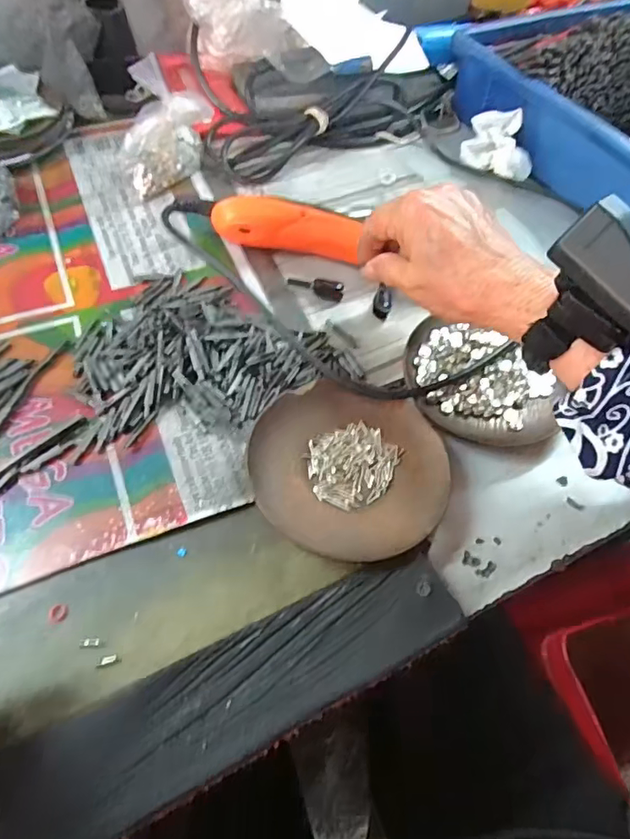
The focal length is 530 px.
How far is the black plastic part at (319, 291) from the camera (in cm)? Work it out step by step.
Edge pixels: (286, 280), (344, 293)
Actual span ≈ 4.4 cm
Apparent span = √((344 - 286)² + (293 - 280)²) = 59 px
Distance from the camera = focal length · actual span / apparent span = 530 · 4.4 / 59 = 39.5 cm
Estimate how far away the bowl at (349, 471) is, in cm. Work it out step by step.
Edge pixels: (248, 473), (451, 473)
Actual span ≈ 11.7 cm
Apparent span = 451 - 248 = 203 px
Distance from the camera = focal length · actual span / apparent span = 530 · 11.7 / 203 = 30.5 cm
